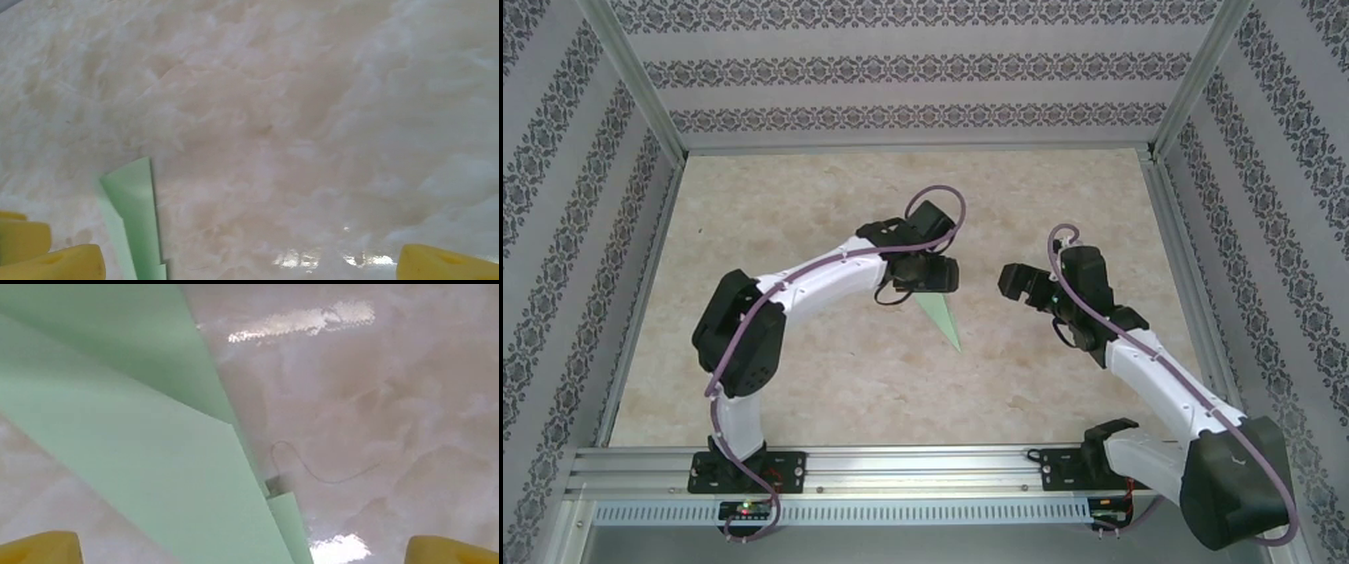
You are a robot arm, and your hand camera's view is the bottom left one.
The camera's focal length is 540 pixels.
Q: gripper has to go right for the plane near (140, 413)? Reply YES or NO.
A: NO
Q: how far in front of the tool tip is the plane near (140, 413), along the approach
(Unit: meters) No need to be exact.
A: roughly 0.08m
